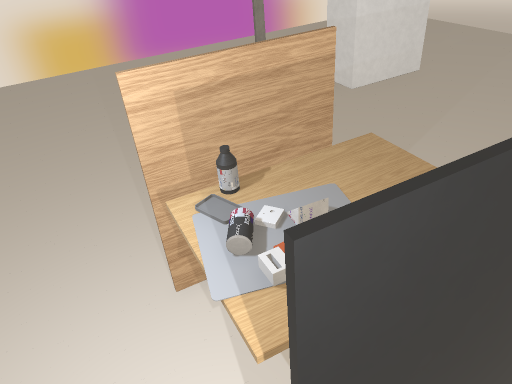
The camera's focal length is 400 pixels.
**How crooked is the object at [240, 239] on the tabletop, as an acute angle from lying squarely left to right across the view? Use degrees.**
~88°.

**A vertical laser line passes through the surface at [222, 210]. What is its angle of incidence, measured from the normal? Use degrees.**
~0°.

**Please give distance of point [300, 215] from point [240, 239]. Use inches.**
~7 inches.

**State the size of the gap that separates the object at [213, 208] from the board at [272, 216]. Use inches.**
~2 inches.

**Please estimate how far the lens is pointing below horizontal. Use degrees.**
~34°.

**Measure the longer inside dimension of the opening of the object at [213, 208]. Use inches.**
~5 inches.

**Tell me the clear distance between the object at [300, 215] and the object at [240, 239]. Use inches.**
~4 inches.

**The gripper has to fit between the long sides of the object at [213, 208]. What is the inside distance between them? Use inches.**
~3 inches.

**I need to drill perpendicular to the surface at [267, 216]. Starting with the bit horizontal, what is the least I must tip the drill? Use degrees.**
~89°.

